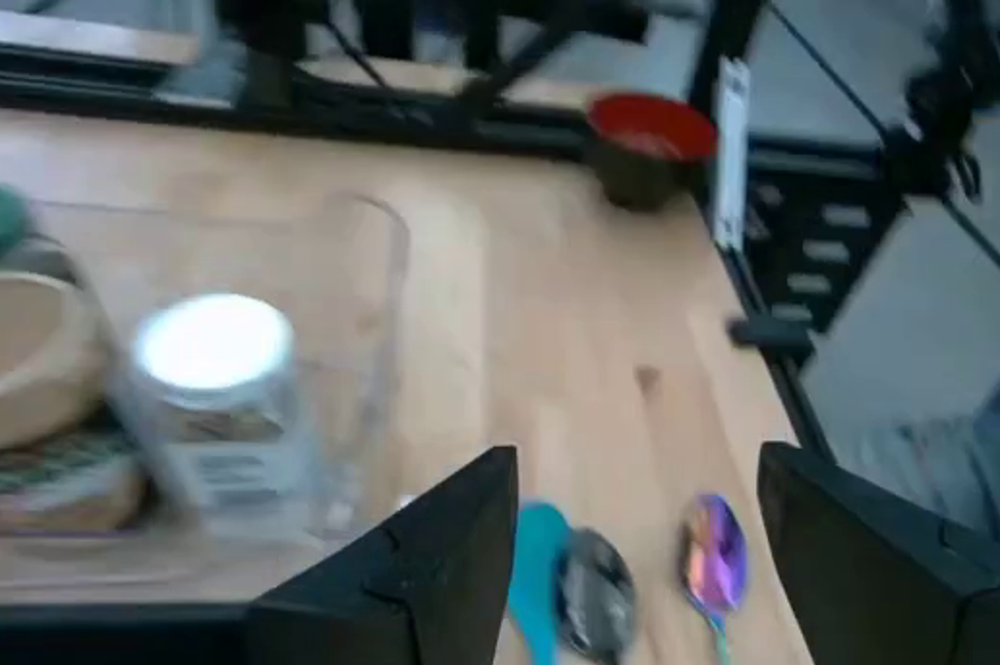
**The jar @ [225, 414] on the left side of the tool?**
yes

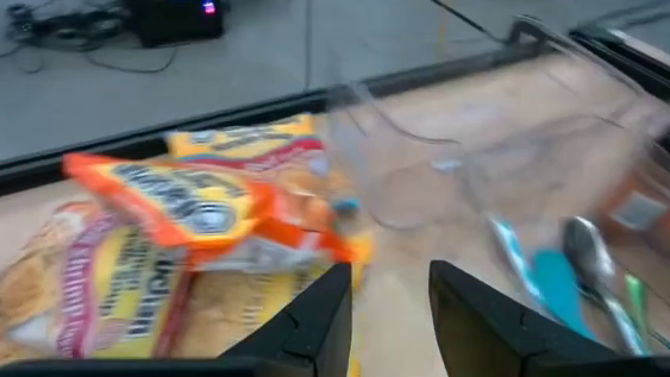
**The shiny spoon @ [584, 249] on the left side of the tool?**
no

